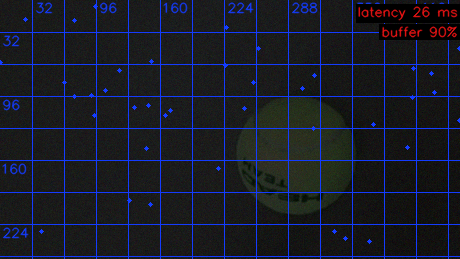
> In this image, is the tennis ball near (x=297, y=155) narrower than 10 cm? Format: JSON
{"estimate": true}
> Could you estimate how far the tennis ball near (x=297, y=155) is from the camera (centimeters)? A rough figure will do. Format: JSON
{"estimate_cm": 29}
